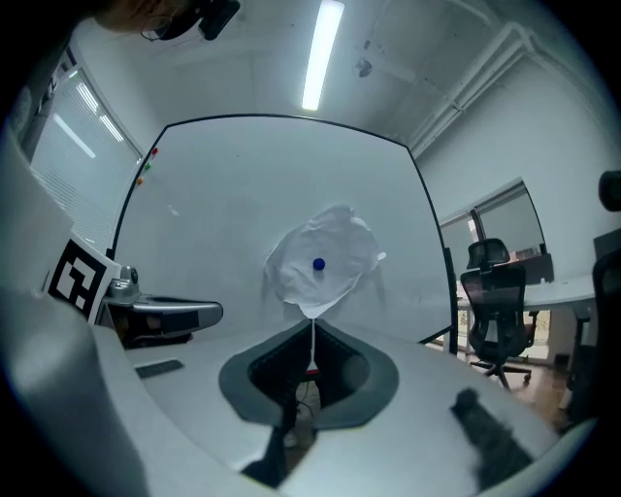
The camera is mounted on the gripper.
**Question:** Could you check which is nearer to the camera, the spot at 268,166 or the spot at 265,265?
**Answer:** The spot at 265,265

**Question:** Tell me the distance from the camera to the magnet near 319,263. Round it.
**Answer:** About 35 cm

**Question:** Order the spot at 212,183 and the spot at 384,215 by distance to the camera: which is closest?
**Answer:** The spot at 212,183

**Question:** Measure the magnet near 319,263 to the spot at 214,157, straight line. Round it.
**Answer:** About 47 cm

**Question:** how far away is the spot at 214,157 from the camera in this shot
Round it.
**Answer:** About 38 cm

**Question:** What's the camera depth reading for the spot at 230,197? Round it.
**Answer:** About 36 cm

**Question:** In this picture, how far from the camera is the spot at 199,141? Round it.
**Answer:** About 38 cm

